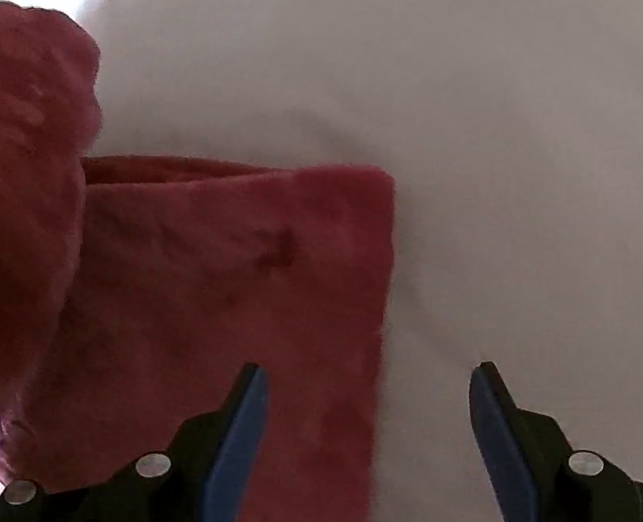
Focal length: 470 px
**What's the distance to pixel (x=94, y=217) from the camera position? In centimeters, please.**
23.3 cm

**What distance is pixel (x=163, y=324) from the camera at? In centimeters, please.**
21.4 cm

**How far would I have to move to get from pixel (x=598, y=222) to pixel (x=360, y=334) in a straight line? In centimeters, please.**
11.7 cm

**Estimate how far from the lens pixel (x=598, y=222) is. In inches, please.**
7.3 in

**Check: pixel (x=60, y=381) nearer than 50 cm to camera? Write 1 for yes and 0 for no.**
1

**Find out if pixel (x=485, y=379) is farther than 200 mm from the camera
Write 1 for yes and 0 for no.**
0

